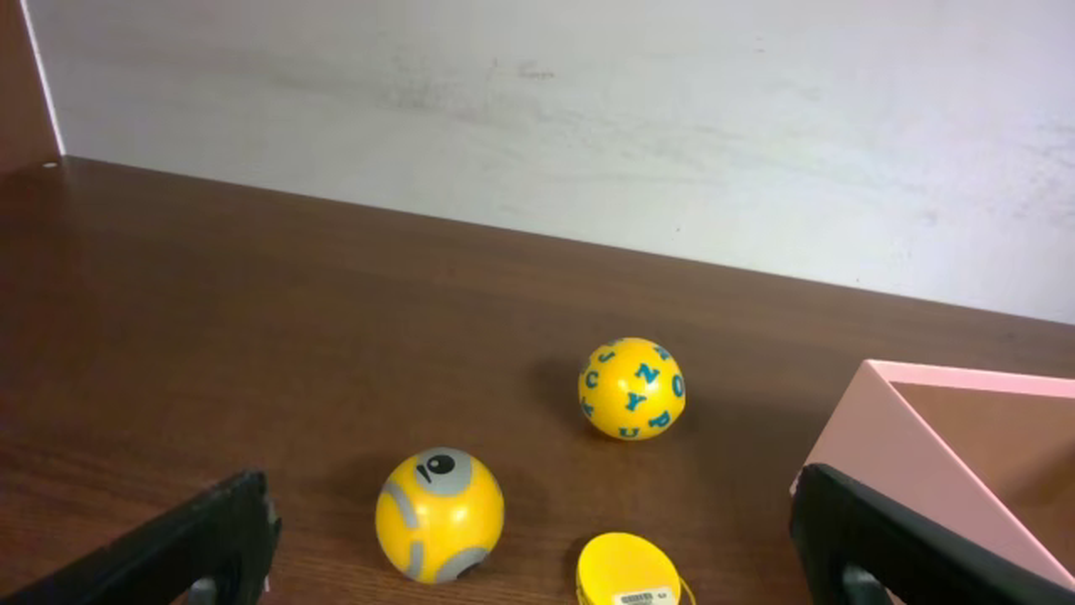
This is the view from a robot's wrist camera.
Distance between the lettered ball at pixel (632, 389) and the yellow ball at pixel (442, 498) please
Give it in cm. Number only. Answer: 13.5
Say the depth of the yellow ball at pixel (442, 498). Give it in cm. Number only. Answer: 22.8
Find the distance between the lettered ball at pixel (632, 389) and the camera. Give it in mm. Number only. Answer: 319
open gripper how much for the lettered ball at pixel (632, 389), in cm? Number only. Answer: 6.4
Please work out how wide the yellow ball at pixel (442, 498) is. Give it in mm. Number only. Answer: 55
